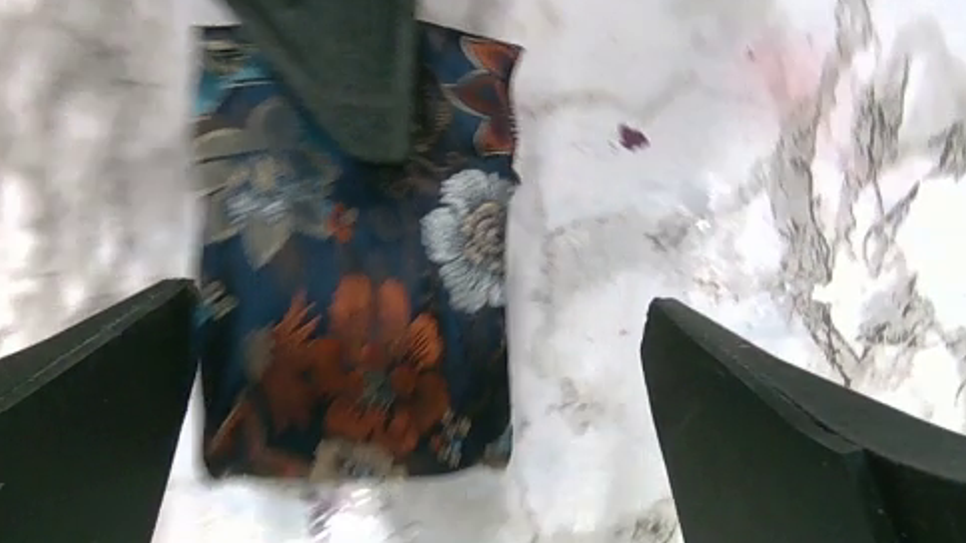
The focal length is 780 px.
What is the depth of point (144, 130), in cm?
25.9
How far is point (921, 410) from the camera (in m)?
0.234
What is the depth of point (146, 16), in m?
0.267
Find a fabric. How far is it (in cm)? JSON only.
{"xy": [352, 276], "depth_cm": 13.8}
